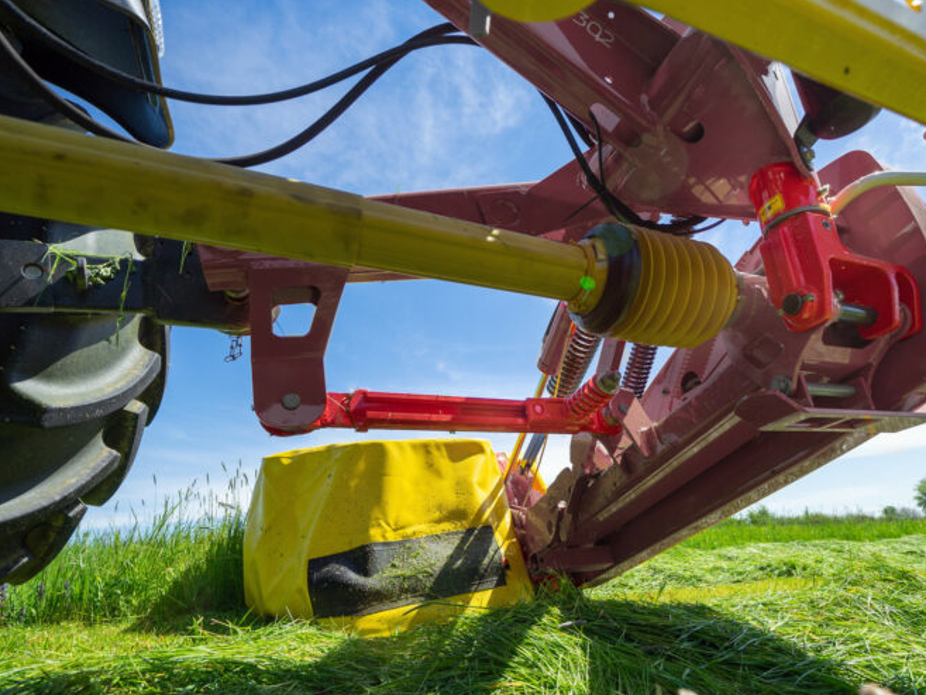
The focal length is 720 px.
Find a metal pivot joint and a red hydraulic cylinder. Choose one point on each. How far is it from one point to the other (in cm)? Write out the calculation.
Metal pivot joint: at (825, 262), depth ≈ 105.8 cm
Red hydraulic cylinder: at (478, 413), depth ≈ 173.0 cm
Difference in the image plane ≈ 62.2 cm
Depth difference = 173.0 - 105.8 = 67.2 cm
Straight-line distance = √(difference in the image plane² + depth difference²) = √(62.2² + 67.2²) = 91.6 cm
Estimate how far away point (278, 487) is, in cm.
198.6
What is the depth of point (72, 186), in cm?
71.3
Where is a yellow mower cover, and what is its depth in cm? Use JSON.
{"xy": [379, 534], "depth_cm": 184.3}
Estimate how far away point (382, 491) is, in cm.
189.6
